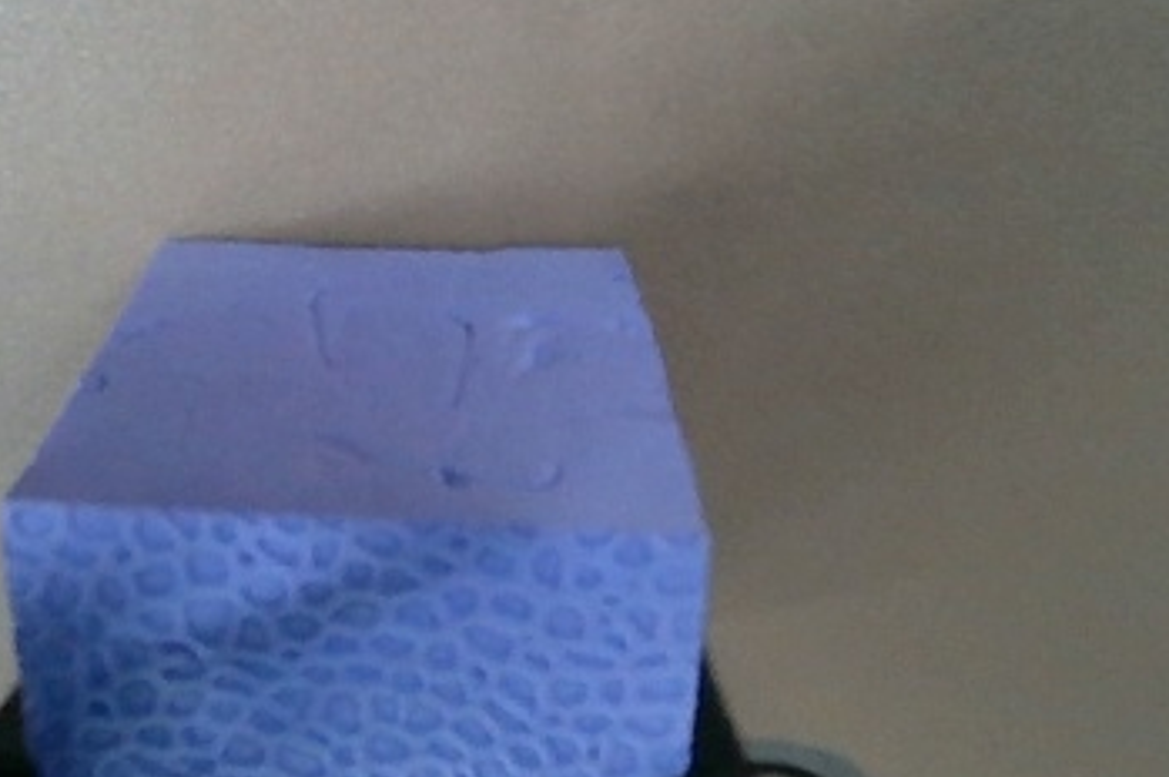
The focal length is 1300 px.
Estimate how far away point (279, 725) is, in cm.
11.6
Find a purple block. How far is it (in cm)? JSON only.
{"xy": [360, 534], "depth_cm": 11.0}
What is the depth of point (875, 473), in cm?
17.2
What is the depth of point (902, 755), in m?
0.19
